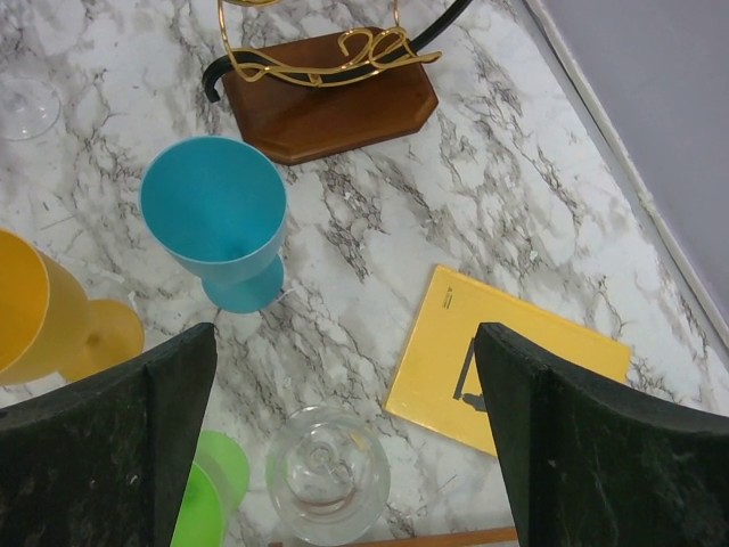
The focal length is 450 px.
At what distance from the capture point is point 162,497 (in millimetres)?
107

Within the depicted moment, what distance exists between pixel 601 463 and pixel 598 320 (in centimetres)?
44.2

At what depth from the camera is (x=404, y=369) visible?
16.05 inches

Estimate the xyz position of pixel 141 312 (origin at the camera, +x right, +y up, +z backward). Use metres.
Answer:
(-0.200, -0.033, -0.396)

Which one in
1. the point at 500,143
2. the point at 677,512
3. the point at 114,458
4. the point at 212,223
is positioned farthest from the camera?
the point at 500,143

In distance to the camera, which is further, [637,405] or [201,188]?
[201,188]

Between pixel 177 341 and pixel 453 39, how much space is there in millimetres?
534

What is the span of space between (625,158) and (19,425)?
61.0 cm

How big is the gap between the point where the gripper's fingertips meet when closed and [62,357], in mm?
204

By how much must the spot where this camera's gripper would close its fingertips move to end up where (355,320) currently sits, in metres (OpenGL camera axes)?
(-0.003, -0.024, -0.275)

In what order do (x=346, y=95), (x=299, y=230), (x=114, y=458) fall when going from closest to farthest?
(x=114, y=458)
(x=299, y=230)
(x=346, y=95)

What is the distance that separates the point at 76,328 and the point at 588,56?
0.603m

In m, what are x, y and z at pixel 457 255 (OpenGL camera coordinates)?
(0.093, 0.020, -0.459)

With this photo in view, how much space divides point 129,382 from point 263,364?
31.6 cm

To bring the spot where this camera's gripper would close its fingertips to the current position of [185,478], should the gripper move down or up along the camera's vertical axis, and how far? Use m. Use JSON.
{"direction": "down", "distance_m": 0.037}

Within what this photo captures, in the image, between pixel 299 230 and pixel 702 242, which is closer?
pixel 299 230

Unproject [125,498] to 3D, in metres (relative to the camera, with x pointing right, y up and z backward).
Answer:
(-0.049, -0.045, -0.090)

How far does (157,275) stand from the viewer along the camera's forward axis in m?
0.407

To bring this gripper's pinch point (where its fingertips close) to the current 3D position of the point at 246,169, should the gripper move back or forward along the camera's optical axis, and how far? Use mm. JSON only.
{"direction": "forward", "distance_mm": 141}

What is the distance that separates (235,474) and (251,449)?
0.023m

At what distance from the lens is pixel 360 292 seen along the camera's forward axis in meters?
0.433

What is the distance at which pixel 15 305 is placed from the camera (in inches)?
11.31

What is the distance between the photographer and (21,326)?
0.290 metres

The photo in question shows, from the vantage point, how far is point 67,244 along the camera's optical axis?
0.401m

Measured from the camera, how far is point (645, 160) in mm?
523

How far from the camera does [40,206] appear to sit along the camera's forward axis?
1.332 ft

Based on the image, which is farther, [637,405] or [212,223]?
[212,223]
